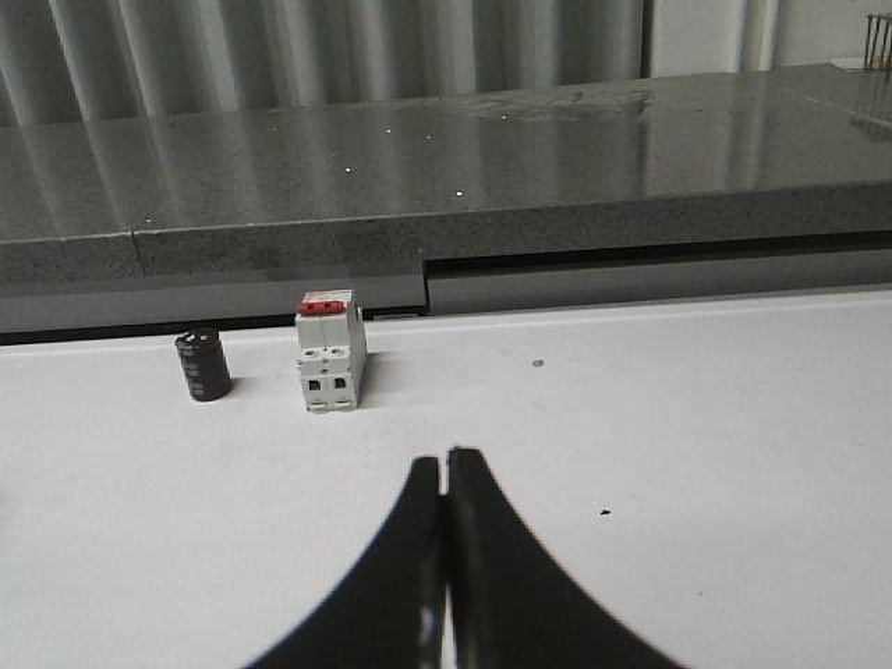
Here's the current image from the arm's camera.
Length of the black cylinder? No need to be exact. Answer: Somewhere around 5 centimetres.
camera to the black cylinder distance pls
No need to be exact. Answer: 48 centimetres, roughly.
